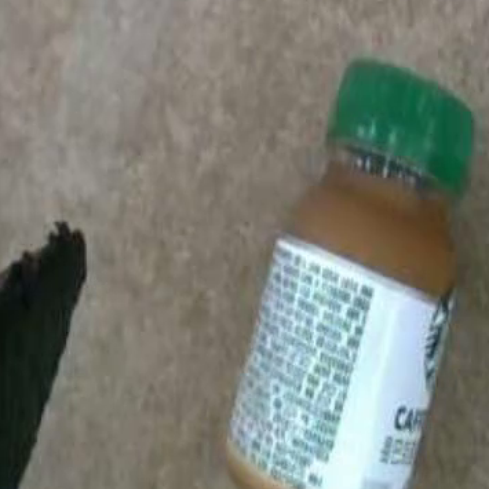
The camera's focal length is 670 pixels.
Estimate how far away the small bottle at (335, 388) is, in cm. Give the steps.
True size ≈ 4.8 cm
Endpoints: (245, 365), (426, 412)
Apparent size = √((426 − 245)² + (412 − 365)²) = 187 px
Distance = focal length × true size ÷ apparent size = 670 × 4.8 ÷ 187 = 17.2 cm
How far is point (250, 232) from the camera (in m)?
0.23
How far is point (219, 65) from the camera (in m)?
0.25
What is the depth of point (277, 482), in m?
0.16
